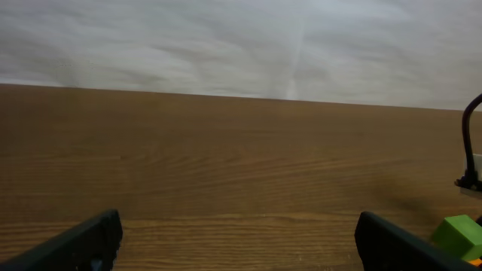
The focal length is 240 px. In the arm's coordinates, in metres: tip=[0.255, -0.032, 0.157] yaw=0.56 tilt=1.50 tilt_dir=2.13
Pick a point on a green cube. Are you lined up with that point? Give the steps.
Green cube: at (457, 234)
Spot straight below the gripper: below the image
Gap right in the image: about 0.260 m
Gap up in the image: about 0.121 m
Image right, in the arm's axes = (cos(yaw), sin(yaw)) = (cos(0.56), sin(0.56)) = (0.847, 0.531)
Image up, in the arm's axes = (-sin(yaw), cos(yaw)) = (-0.531, 0.847)
Move = gap right * image right + gap up * image up = 0.260 * (0.847, 0.531) + 0.121 * (-0.531, 0.847) = (0.156, 0.241) m
Goal = tip + move = (0.255, -0.032) + (0.156, 0.241) = (0.411, 0.209) m
Distance to move = sqrt(0.156^2 + 0.241^2) = 0.287 m
Lined up (within 0.02 m)? 0.287 >= 0.02, so no
